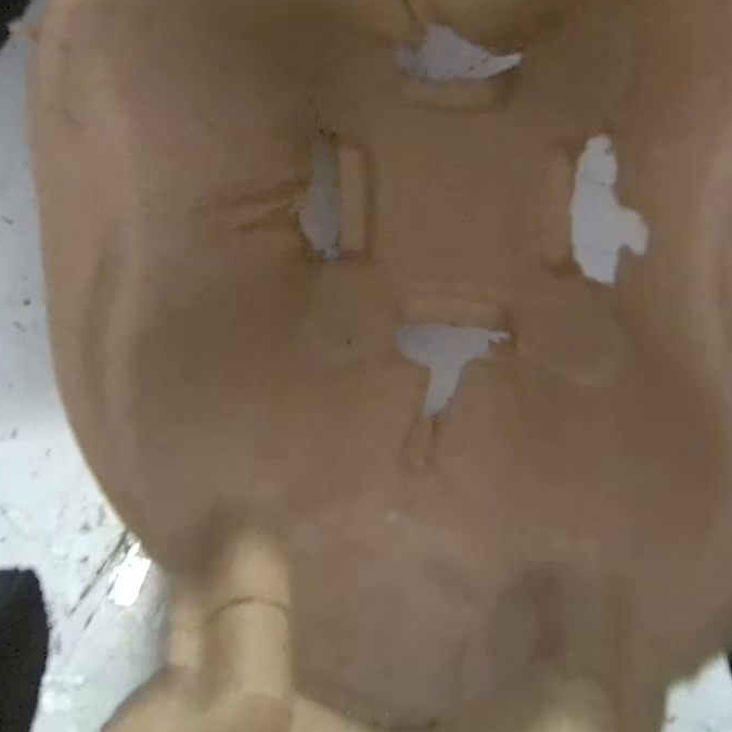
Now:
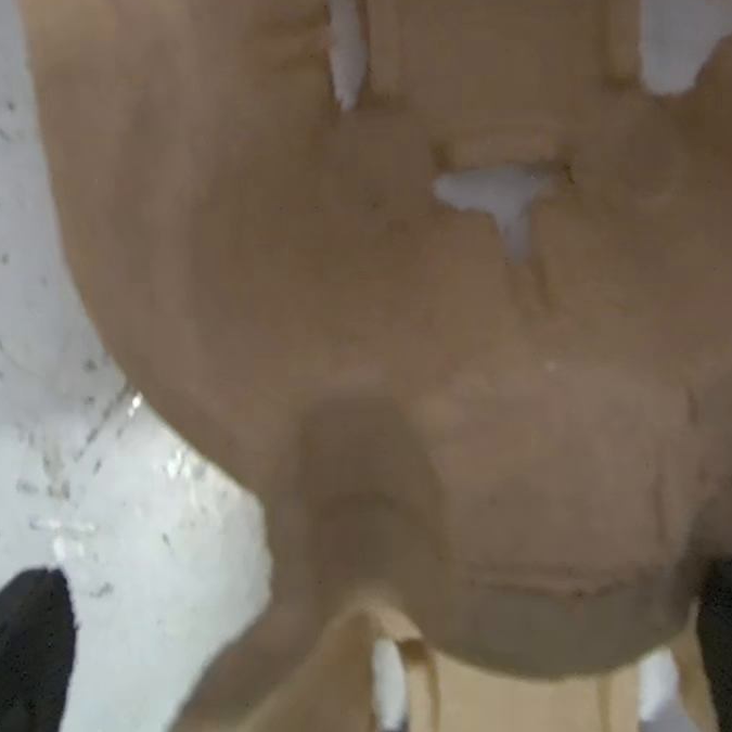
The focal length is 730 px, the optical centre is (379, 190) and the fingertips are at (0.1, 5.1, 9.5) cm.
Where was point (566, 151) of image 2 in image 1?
[508, 320]
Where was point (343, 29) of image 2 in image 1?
[321, 195]
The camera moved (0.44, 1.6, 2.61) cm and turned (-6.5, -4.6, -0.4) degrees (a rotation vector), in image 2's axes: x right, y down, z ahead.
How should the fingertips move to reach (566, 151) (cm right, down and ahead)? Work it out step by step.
Same point in image 1: (508, 320)
Lens distortion: small, but non-square pixels can throw off triangulation
Estimated depth ~ 10.9 cm
Right of the camera = (x - centre x) * depth / focal length = (566 - 379) * 10.9 / 730 = 2.8 cm
Down from the camera = (y - centre y) * depth / focal length = (151 - 190) * 10.9 / 730 = -0.6 cm
Offset = (right, down, depth) - fingertips = (2.8, -0.6, 10.9) - (0.1, 5.1, 9.5) = (2.7, -5.7, 1.4) cm
Between the fingers? no
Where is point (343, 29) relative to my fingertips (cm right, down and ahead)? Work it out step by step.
Same point in image 1: (321, 195)
Lens distortion: small, but non-square pixels can throw off triangulation
Estimated depth ~ 10.9 cm
Right of the camera ~ -0.5 cm
Down from the camera ~ -2.2 cm
Offset = (right, down, depth) - fingertips = (-0.5, -2.2, 10.9) - (0.1, 5.1, 9.5) = (-0.6, -7.3, 1.4) cm
Between the fingers? no
